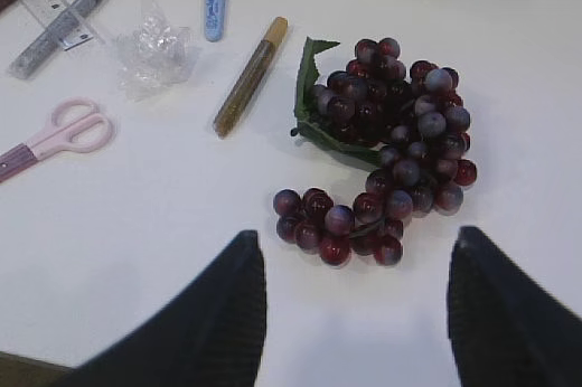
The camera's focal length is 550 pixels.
How far away is the pink scissors located at (58, 135) from the hand's fingertips in inches?
Answer: 13.9
how much further does the gripper need to advance to be level with the grape located at (339, 217)
(in inches)
Answer: 7.1
